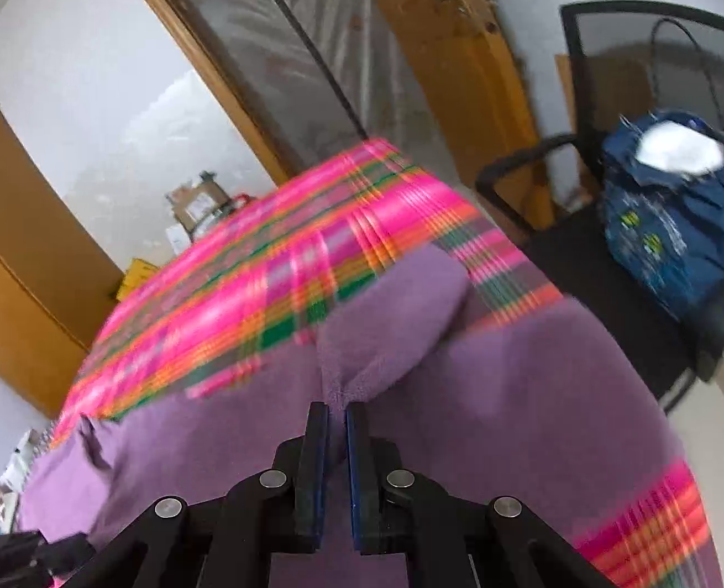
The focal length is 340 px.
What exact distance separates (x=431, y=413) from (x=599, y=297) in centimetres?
48.7

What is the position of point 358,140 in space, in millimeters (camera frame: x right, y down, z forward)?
(-7, -785, 1619)

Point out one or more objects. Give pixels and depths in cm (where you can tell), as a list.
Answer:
- black mesh chair (675, 101)
- blue bag (674, 229)
- purple garment (479, 386): 15.8 cm

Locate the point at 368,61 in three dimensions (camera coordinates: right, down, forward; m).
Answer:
(0.049, -1.135, 1.386)

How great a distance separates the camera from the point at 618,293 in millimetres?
456

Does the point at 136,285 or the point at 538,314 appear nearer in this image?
the point at 538,314

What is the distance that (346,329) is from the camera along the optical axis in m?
0.205

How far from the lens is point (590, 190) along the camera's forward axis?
860 mm

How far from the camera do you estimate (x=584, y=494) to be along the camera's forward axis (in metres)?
0.101

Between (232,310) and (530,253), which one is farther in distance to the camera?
(530,253)

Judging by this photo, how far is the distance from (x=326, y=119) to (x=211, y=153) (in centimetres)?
59.2

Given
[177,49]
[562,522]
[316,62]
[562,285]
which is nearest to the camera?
[562,522]

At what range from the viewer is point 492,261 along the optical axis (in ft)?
0.785

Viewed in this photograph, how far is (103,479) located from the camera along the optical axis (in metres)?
0.219

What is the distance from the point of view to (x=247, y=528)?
5.5cm

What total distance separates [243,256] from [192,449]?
1.062ft

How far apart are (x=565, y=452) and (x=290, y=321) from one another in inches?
9.45

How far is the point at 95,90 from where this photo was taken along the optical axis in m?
0.965
